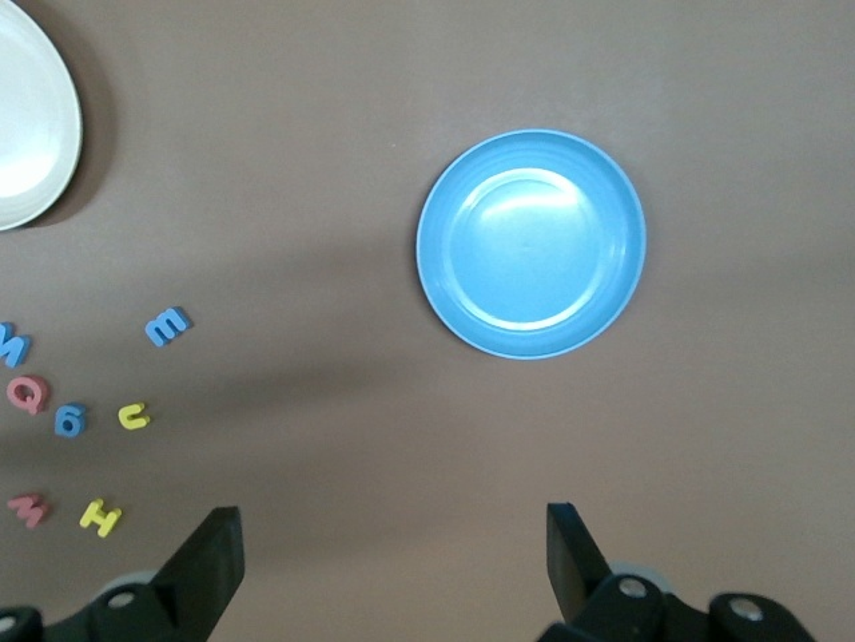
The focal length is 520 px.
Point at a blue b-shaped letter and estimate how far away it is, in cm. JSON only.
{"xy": [170, 324], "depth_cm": 48.1}
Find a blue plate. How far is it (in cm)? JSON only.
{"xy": [529, 244], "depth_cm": 46.4}
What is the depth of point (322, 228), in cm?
46.6
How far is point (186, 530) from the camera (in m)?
0.535
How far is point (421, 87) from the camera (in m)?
0.441
